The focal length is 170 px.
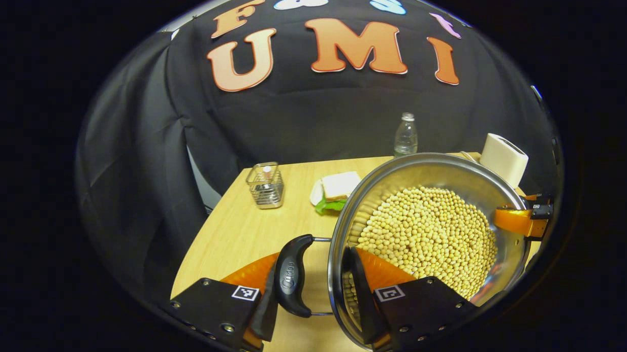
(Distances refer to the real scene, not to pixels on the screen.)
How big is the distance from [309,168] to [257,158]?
0.872ft

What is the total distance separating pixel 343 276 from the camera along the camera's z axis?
0.093 m

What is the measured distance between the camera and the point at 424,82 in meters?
0.426

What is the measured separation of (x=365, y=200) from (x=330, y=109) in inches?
18.57

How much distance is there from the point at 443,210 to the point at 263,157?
0.640 metres

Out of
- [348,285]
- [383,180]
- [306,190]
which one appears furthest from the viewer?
[306,190]

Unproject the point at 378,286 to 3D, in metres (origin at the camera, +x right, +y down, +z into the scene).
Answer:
(0.037, 0.071, 0.066)

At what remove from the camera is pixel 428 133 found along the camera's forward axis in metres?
0.564

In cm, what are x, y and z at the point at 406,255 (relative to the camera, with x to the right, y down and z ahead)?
(9.1, 8.9, 12.2)

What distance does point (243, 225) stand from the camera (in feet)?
1.087

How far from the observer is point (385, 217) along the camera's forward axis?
0.524 feet

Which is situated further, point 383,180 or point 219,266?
point 219,266

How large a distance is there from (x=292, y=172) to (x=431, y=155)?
41.7 centimetres

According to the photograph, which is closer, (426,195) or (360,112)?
(426,195)

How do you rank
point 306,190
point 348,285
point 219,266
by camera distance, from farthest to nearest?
1. point 306,190
2. point 219,266
3. point 348,285

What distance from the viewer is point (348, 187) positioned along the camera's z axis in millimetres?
370

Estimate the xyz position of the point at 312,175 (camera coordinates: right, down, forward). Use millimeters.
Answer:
(-4, -3, 488)

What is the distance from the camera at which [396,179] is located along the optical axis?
0.163m

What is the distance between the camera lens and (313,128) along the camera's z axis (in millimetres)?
564

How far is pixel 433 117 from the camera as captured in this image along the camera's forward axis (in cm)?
51.4

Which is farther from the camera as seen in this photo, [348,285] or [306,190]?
[306,190]

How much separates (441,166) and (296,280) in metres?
0.206

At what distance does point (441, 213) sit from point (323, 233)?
226 millimetres
